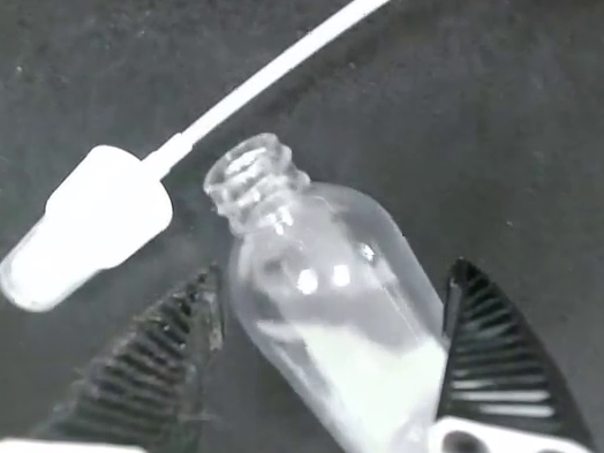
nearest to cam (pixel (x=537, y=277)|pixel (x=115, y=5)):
pixel (x=115, y=5)
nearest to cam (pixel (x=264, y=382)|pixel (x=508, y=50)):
pixel (x=508, y=50)
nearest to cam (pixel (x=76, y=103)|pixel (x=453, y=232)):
pixel (x=76, y=103)
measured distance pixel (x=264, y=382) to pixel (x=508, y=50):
119mm
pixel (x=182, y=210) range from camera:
135mm
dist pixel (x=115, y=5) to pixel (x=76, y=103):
24mm
